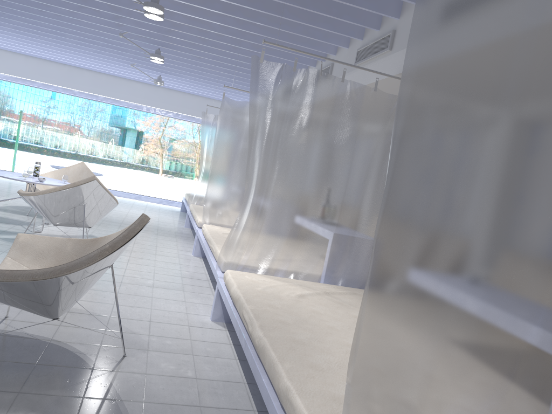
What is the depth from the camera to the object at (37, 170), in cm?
528.8
